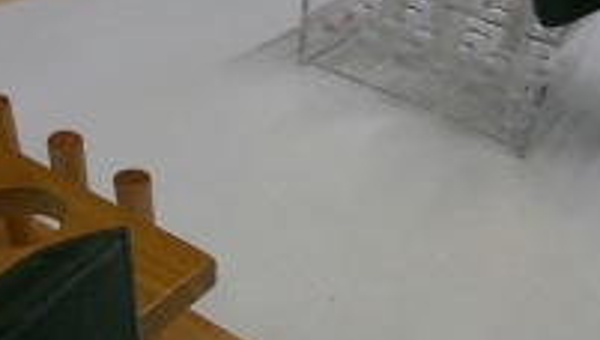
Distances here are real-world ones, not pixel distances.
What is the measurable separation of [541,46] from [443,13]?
55mm

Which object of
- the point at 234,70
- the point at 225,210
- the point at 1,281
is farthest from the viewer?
the point at 234,70

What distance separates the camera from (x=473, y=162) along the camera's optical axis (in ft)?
1.132

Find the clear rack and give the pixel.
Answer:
[425, 37]

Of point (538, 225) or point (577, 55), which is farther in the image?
point (577, 55)

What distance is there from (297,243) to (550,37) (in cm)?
16.6

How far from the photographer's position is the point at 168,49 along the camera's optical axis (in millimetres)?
421

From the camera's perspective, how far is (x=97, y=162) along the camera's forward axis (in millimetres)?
322

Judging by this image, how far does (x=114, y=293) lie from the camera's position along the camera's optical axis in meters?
0.082

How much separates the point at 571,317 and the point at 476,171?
10.5 centimetres

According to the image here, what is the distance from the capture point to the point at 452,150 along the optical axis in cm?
35.4

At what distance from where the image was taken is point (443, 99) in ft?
1.225

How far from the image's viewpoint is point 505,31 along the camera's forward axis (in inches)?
13.00

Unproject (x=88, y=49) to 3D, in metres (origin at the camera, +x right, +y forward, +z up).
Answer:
(-0.122, 0.411, 0.070)

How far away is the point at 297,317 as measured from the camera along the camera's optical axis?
25.0 centimetres

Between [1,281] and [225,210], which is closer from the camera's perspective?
[1,281]

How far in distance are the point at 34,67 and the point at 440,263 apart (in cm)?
25.2

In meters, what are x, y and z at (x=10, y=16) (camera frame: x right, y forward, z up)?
(-0.174, 0.435, 0.092)
